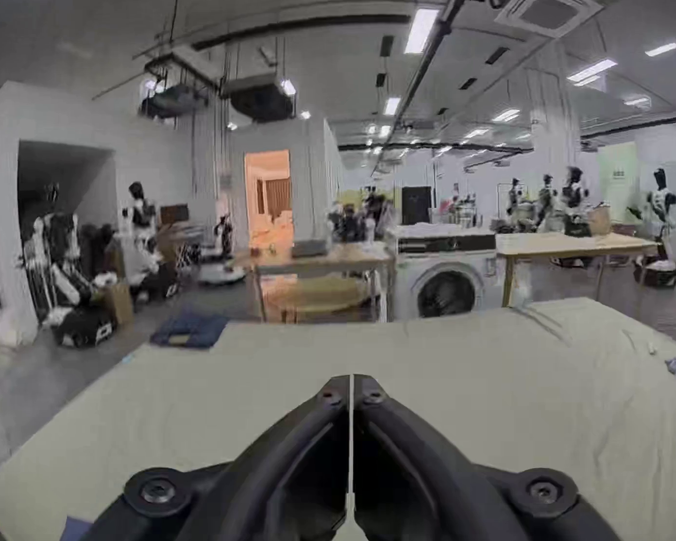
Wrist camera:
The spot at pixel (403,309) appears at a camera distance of 5ft.
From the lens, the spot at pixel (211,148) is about 17ft away.
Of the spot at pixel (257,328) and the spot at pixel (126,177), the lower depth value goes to the spot at pixel (257,328).
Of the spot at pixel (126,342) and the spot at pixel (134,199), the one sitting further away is the spot at pixel (134,199).
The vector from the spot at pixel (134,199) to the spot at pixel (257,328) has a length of 10ft.
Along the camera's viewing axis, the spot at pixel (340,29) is 16ft out.
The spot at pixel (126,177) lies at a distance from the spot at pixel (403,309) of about 16ft.
